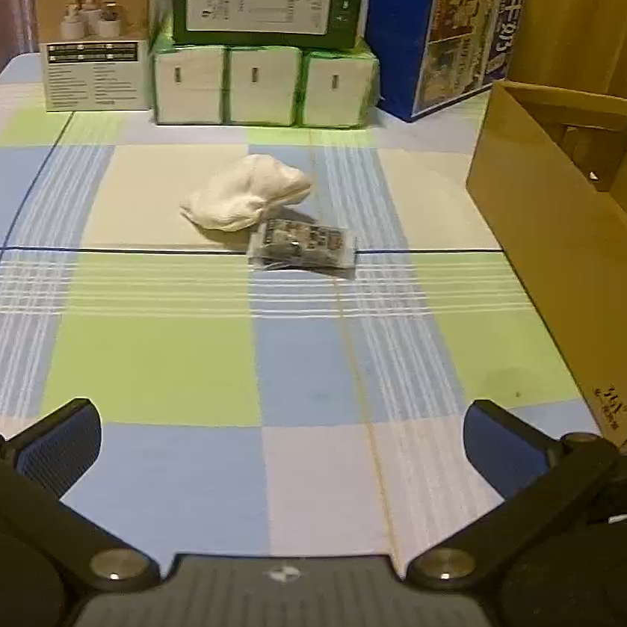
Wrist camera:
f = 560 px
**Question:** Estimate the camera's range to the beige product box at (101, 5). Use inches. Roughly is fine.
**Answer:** 21 inches.

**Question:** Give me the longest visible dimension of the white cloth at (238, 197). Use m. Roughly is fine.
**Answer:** 0.10 metres.

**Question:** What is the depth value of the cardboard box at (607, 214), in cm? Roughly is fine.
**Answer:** 34 centimetres.

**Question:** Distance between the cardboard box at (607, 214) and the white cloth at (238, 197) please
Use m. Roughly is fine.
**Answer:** 0.29 metres.

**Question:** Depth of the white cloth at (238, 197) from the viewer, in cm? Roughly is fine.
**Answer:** 46 centimetres.

